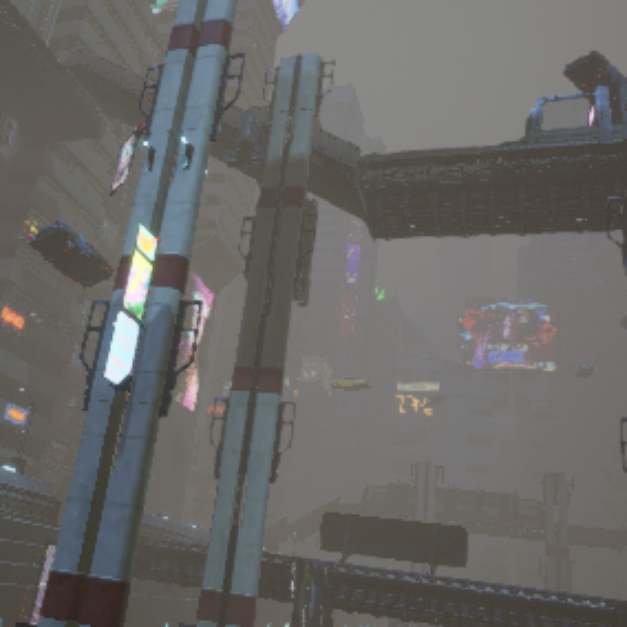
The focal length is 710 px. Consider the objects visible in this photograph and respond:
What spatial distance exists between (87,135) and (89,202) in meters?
8.42

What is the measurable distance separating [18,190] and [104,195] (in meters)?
10.8

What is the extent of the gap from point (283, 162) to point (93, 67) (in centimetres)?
1670

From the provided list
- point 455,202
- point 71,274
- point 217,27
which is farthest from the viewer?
point 455,202

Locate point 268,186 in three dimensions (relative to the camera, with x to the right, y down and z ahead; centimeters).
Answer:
(-233, -617, 3383)

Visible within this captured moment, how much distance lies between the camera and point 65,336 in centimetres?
5222

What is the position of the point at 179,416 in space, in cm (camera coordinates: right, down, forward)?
(-1450, 1080, 7425)

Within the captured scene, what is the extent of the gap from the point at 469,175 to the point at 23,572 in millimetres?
28163

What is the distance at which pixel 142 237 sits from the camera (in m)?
19.6

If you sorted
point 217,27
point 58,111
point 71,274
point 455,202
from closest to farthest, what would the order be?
point 217,27 → point 71,274 → point 455,202 → point 58,111

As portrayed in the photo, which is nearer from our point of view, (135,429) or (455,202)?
(135,429)

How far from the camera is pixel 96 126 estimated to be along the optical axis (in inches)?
1839

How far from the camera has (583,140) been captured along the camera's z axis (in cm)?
3236

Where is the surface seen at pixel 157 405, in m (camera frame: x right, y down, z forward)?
(-4.33, 2.48, 19.03)

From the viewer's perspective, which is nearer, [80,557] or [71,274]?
[80,557]

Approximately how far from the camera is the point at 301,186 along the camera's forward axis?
110ft

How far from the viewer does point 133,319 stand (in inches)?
752

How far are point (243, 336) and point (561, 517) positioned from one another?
206 ft

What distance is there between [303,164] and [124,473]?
19.8 meters

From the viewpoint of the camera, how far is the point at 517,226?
34.7m

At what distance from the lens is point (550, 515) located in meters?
82.2

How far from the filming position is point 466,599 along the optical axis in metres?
32.0
